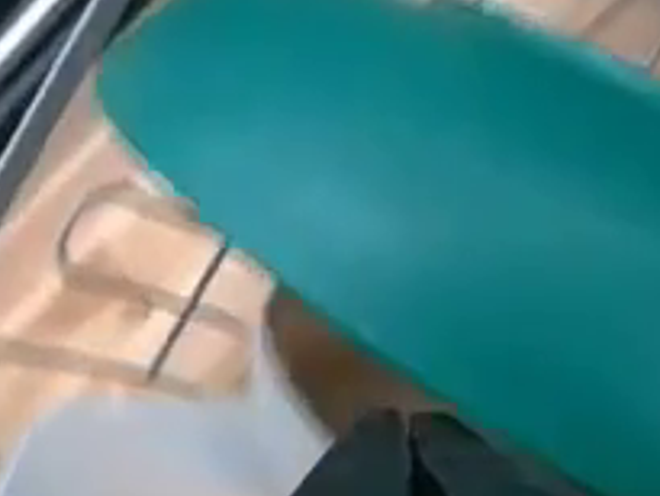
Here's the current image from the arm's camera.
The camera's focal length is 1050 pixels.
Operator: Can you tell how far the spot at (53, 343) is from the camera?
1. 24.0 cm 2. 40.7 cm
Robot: 2. 40.7 cm
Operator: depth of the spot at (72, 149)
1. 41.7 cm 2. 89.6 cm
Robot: 1. 41.7 cm
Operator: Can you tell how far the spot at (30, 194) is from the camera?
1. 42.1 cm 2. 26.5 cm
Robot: 1. 42.1 cm
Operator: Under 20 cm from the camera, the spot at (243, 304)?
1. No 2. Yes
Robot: 1. No
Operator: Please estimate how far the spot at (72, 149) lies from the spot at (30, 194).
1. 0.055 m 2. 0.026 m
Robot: 2. 0.026 m
